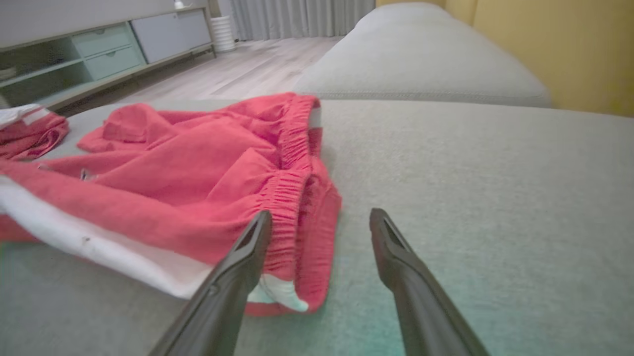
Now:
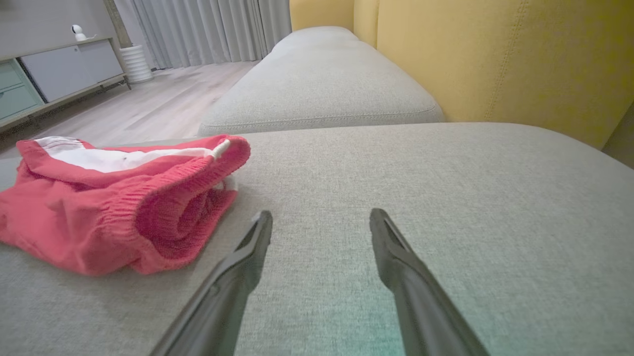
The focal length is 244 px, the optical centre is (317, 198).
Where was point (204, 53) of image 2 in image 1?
[284, 27]
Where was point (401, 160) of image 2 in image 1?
[521, 136]
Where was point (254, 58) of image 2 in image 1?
[332, 34]
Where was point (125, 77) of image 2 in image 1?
[212, 46]
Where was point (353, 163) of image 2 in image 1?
[468, 132]
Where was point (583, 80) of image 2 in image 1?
out of view
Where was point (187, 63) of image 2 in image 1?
[267, 36]
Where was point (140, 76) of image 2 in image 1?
[225, 46]
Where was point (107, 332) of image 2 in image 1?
hidden
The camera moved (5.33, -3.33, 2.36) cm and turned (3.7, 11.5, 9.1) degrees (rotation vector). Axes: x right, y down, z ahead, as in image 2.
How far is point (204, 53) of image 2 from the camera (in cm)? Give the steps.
Match in image 1: (284, 27)
Lens distortion: small
Corrected for the turn = (284, 27) rotated by (-3.7, -11.5, -9.1) degrees = (208, 52)
Disparity in x = 208 − 204 = 4 px, too small to triangulate
Depth ≈ 321.7 cm
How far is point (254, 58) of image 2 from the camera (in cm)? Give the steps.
Match in image 1: (332, 34)
Lens distortion: small
Corrected for the turn = (332, 34) rotated by (-3.7, -11.5, -9.1) degrees = (259, 57)
Disparity in x = 259 − 254 = 5 px, too small to triangulate
Depth ≈ 325.8 cm
